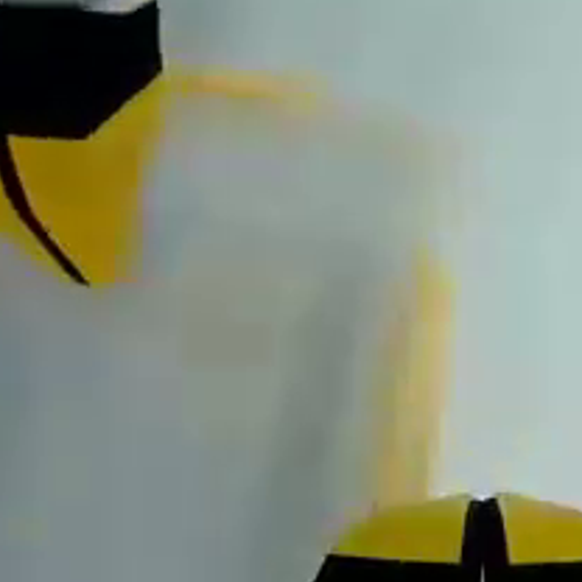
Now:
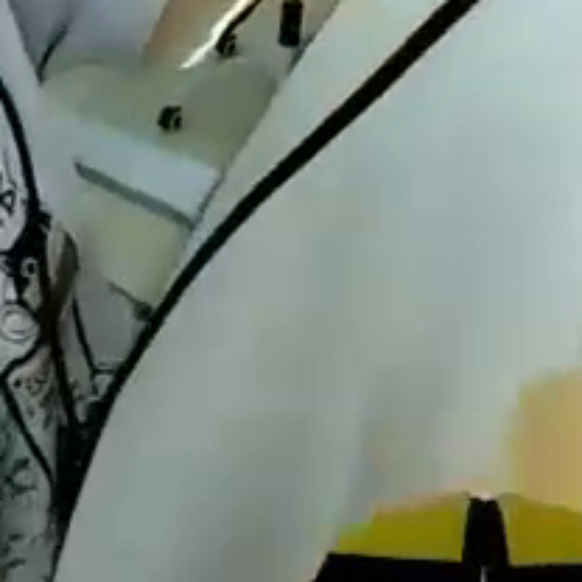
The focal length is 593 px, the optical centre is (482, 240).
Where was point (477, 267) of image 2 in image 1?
hidden
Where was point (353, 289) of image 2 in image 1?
hidden
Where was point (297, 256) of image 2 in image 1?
hidden
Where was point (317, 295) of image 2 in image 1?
hidden
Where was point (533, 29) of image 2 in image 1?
out of view
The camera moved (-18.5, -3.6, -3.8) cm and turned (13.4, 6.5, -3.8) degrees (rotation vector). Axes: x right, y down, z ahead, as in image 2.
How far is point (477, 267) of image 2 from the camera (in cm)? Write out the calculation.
In image 1: hidden, so can't triangulate
Depth ≈ 25.6 cm
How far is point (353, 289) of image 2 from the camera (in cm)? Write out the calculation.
In image 1: hidden, so can't triangulate
Depth ≈ 23.3 cm
